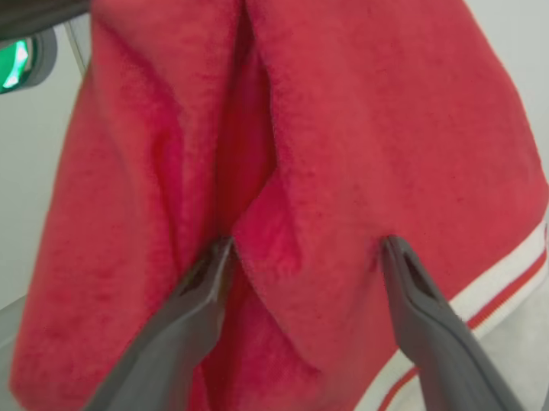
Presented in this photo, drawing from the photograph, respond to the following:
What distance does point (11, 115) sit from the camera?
657mm

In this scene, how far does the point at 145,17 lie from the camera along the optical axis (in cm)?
8.0

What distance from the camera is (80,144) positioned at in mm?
93

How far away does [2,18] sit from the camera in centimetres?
8.2

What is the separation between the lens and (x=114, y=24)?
0.080 metres

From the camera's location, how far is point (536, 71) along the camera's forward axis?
1.327 ft

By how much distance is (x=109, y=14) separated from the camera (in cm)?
7.9

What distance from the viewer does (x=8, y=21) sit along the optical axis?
8.4 cm
